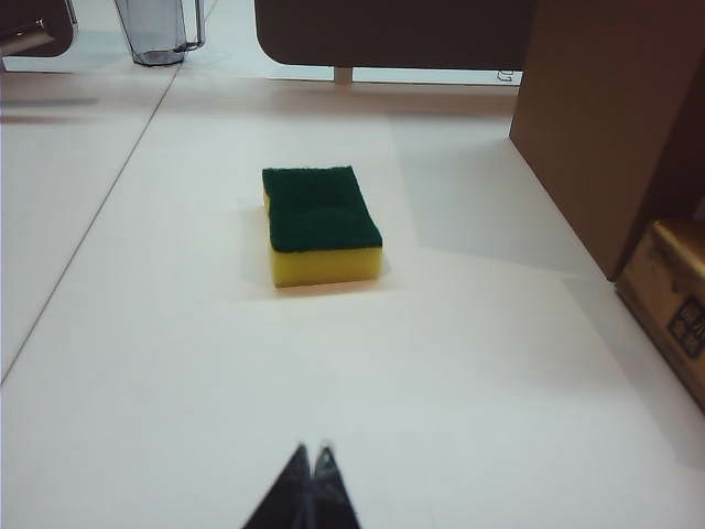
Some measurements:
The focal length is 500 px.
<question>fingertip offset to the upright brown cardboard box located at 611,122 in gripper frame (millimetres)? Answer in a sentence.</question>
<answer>Along the gripper's own axes, the upright brown cardboard box located at 611,122 is offset from the fingertips by 171 mm right, 1 mm up and 273 mm forward.</answer>
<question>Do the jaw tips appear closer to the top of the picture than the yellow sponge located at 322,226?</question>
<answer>No.</answer>
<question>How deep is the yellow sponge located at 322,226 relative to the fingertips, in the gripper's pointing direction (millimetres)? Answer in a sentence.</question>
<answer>Moving straight along its axis, the tool tip reaches the level of the yellow sponge located at 322,226 after 228 mm.</answer>
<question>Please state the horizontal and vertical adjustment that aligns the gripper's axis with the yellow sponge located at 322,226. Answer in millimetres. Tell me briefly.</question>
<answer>Move 19 mm left and 54 mm down.</answer>
